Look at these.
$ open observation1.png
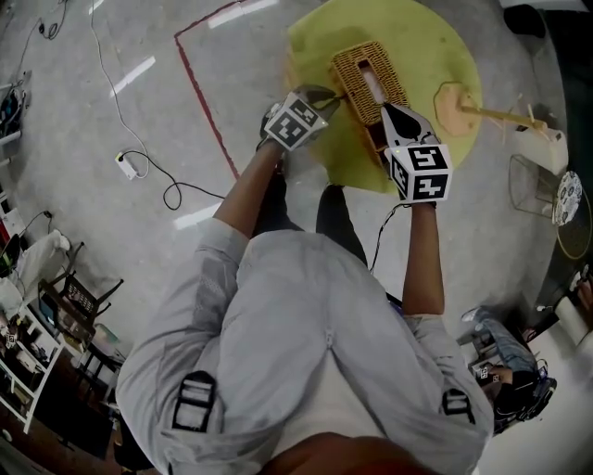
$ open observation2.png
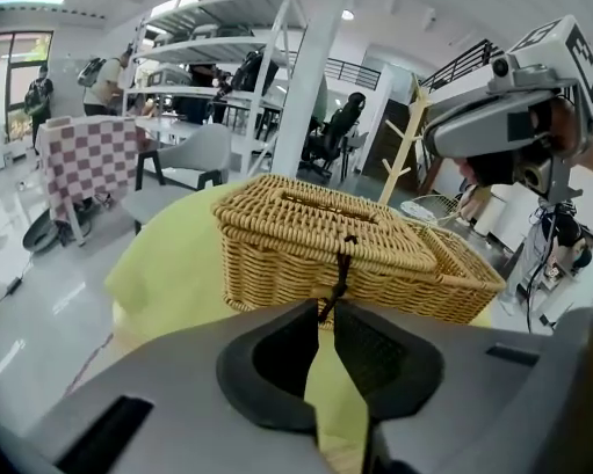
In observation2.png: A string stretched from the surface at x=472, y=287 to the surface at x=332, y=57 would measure 8.05 meters.
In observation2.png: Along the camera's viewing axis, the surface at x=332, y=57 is 4.44 meters out.
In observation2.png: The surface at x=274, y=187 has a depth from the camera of 0.18 meters.
